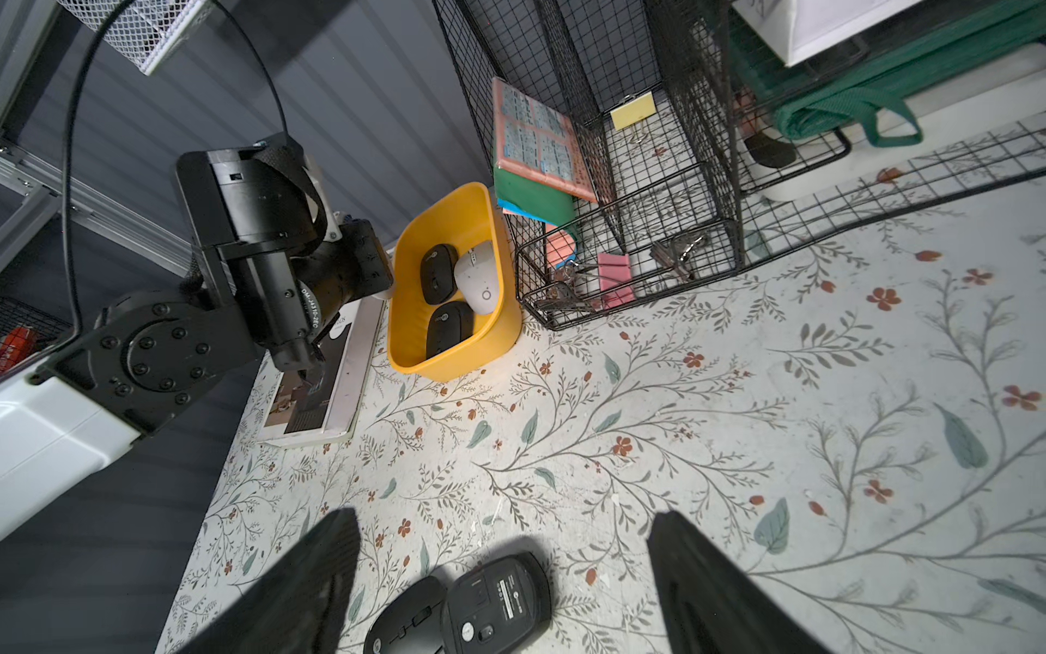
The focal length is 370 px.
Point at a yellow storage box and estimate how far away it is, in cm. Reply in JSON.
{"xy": [463, 221], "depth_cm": 53.0}
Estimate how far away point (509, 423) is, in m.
0.384
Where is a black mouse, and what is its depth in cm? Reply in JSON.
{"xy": [405, 630], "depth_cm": 31.1}
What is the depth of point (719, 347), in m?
0.309
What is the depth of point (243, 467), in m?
0.610
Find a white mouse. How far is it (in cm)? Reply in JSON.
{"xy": [477, 266], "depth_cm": 45.3}
